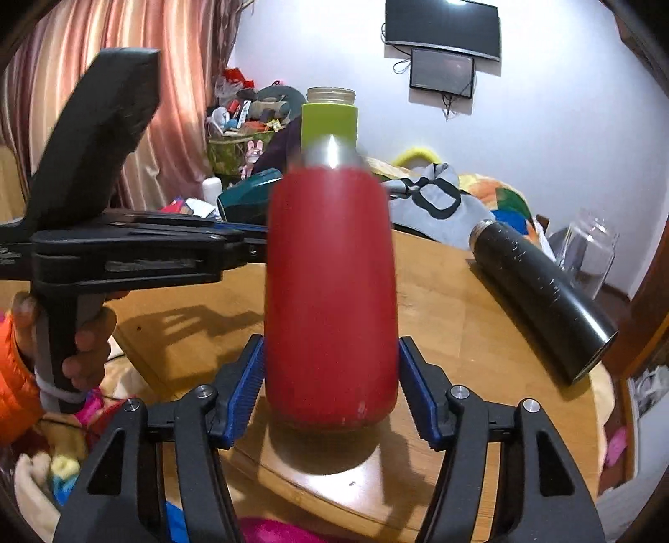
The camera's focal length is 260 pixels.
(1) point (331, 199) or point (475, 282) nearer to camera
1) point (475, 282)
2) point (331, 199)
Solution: 2
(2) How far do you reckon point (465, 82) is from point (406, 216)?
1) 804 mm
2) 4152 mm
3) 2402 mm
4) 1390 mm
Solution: 4
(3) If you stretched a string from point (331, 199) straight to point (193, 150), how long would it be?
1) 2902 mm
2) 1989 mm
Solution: 2
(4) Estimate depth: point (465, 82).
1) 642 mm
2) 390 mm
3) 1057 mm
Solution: 3
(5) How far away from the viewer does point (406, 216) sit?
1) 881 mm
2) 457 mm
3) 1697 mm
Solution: 2
